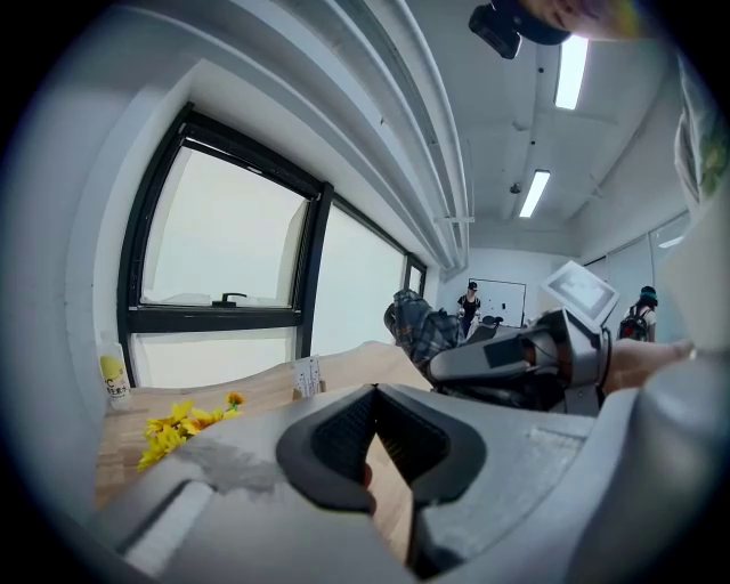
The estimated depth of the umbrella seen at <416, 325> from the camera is 0.6 feet.
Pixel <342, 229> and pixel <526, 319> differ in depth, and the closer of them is pixel <342, 229>.
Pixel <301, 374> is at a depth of 1.4 feet.
